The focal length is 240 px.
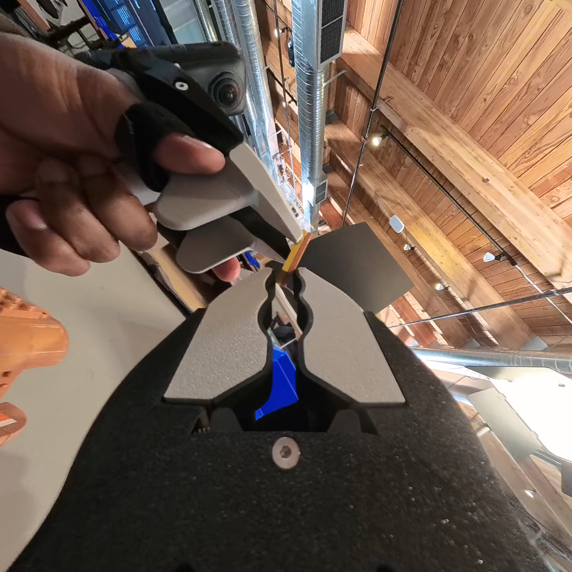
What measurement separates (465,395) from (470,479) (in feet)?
16.100

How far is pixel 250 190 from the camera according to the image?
0.120 meters

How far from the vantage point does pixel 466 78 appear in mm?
2176

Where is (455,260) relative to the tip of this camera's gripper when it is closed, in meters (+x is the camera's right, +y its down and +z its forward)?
(2.396, -0.354, 3.238)

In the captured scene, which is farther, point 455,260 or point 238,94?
point 455,260

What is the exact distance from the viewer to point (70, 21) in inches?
133.28

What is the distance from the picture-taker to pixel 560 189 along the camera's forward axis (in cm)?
202.4

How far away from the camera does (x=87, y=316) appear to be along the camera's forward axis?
220 mm

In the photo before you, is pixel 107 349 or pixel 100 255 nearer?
pixel 100 255

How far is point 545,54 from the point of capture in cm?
167.7

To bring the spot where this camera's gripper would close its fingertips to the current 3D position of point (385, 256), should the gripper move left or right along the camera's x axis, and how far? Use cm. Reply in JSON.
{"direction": "right", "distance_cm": 33.9}

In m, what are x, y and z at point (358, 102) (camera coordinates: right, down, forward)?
(1.055, -2.666, 3.489)

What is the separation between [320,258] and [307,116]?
338.8 cm

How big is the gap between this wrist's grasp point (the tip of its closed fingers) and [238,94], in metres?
0.156

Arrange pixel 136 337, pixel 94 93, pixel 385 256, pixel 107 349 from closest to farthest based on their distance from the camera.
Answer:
pixel 94 93, pixel 107 349, pixel 136 337, pixel 385 256

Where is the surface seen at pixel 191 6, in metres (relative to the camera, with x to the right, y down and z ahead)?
(-1.920, -5.663, 4.856)

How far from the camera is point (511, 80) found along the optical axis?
1.912 metres

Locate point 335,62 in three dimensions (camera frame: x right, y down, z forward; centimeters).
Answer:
(62.1, -281.6, 302.2)

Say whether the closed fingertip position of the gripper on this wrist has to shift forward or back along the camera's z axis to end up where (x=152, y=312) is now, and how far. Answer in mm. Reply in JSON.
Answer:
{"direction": "forward", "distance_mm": 181}

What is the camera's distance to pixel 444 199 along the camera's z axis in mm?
3161

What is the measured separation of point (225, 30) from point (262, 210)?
254.10 inches

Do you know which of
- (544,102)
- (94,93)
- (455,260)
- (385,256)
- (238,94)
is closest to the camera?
(94,93)

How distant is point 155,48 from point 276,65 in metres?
5.884

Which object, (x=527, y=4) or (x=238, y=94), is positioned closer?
(x=238, y=94)

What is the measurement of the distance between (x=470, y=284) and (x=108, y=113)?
4111mm

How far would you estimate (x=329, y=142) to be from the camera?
4.065 meters

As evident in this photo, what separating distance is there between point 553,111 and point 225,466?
3000 mm
